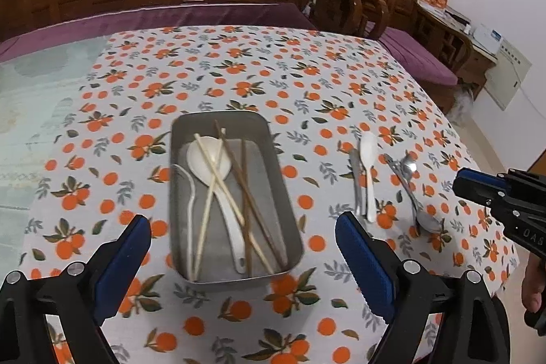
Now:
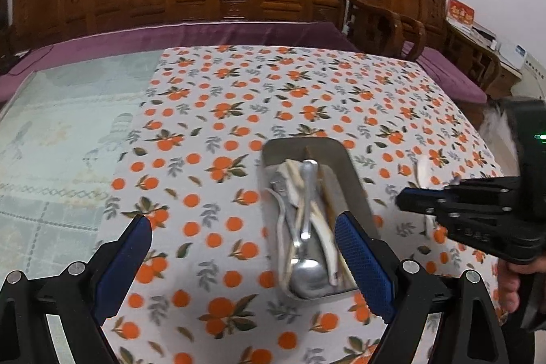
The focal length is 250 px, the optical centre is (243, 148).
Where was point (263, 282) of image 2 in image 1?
[170, 262]
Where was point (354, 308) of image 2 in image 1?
[271, 297]
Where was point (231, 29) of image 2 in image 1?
[188, 12]
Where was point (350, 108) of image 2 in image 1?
[289, 83]
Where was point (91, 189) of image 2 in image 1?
[29, 172]
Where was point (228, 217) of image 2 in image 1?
[142, 195]
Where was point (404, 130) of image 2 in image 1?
[350, 105]
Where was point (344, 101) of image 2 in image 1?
[284, 77]
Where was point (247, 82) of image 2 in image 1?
[183, 61]
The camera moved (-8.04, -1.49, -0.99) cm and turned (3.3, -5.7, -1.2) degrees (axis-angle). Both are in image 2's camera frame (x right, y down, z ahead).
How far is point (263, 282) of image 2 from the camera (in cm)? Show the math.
Same point in image 1: (170, 262)
Lens distortion: too large to triangulate
Depth by eye ≈ 25.3 cm
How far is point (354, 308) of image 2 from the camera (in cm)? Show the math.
Same point in image 1: (271, 297)
Lens distortion: too large to triangulate
Depth by eye ≈ 22.5 cm
